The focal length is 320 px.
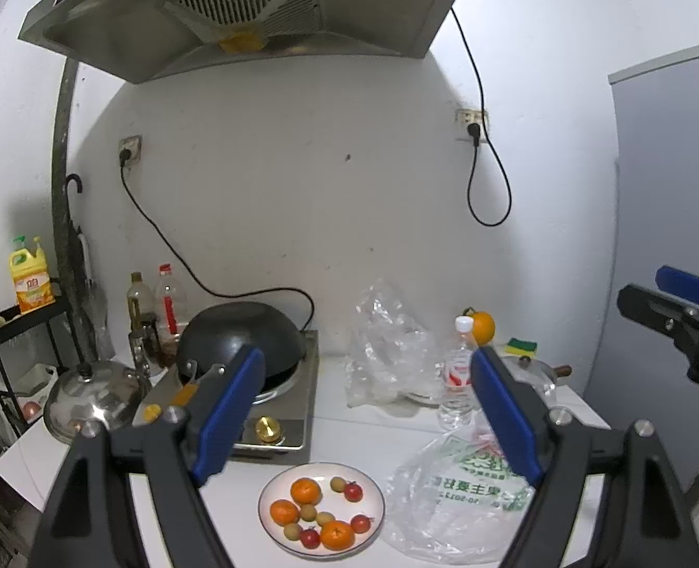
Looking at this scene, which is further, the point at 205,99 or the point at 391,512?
the point at 205,99

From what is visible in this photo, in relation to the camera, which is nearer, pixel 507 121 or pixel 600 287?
pixel 507 121

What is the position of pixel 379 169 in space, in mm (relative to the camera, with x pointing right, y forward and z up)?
(74, 774, 292)

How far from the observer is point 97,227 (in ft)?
2.647

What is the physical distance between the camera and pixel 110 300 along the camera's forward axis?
2.844ft

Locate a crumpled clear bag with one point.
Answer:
[382, 348]

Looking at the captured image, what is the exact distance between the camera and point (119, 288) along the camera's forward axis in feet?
2.811

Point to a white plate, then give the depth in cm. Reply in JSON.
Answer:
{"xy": [366, 491], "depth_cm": 40.6}

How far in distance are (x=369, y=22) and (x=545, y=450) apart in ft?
2.671

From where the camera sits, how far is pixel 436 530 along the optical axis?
335mm

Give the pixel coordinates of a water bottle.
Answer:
(457, 378)

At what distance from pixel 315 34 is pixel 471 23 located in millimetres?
466

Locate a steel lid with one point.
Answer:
(88, 392)

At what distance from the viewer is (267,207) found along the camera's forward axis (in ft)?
2.622

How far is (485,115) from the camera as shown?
72.8 centimetres

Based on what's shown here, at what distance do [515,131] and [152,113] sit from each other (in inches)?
42.34

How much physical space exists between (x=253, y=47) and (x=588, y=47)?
1.102 meters

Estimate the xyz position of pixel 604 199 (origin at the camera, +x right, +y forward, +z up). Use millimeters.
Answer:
(835, 772, 269)

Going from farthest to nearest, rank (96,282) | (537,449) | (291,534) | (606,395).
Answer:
(96,282) > (606,395) > (291,534) > (537,449)

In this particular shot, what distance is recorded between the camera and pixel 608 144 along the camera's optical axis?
725 mm

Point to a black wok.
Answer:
[242, 337]

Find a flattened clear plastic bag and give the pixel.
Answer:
(462, 499)

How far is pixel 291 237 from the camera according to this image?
81.9cm
